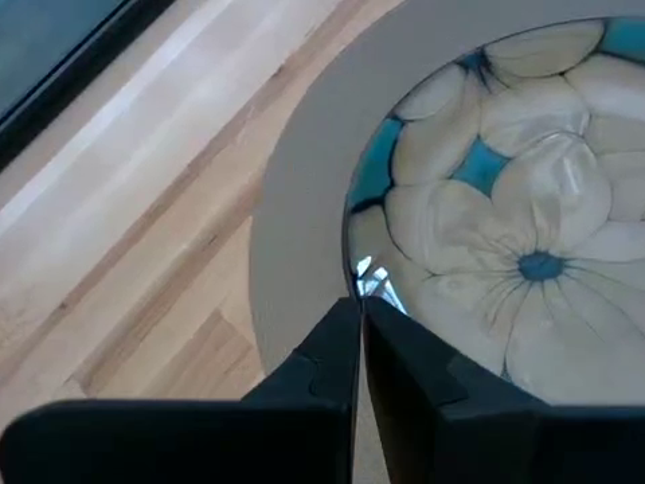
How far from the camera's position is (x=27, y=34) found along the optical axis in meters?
1.95

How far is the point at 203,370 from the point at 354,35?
233mm

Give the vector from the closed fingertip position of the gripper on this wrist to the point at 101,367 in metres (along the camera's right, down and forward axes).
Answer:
(-0.131, 0.050, 0.129)

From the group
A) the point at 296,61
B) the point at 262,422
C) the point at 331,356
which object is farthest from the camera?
the point at 296,61

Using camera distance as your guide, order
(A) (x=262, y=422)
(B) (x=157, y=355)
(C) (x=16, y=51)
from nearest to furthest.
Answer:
(A) (x=262, y=422) → (B) (x=157, y=355) → (C) (x=16, y=51)

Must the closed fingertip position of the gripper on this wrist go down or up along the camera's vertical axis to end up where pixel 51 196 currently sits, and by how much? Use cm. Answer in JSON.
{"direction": "up", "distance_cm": 5.2}

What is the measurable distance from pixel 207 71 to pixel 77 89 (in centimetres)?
11.6

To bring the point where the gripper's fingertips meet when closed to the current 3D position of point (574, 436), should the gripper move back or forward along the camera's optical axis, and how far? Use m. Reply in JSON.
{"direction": "back", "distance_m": 0.075}

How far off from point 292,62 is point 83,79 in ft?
0.58

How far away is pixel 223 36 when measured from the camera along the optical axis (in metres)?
0.33

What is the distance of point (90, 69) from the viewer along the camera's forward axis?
344 millimetres

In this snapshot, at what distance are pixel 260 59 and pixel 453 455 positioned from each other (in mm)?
306

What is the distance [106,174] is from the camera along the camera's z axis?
0.983ft

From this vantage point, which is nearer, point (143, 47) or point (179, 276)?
point (179, 276)

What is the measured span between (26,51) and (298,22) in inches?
85.07

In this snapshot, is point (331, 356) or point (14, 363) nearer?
point (331, 356)

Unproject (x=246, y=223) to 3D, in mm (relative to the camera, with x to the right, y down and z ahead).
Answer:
(-45, -11, 254)

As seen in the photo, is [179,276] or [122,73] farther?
[122,73]

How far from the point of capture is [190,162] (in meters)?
0.28

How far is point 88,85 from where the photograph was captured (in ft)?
1.14

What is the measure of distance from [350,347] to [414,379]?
15 millimetres

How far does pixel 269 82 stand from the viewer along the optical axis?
296 millimetres

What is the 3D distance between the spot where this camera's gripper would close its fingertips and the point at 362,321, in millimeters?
18

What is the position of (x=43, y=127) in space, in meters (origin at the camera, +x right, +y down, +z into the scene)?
(-0.222, -0.091, 0.337)

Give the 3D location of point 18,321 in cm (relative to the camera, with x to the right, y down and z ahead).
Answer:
(-19.3, 5.1, 26.7)

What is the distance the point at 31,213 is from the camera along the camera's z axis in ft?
1.00

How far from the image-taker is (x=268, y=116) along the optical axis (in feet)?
0.93
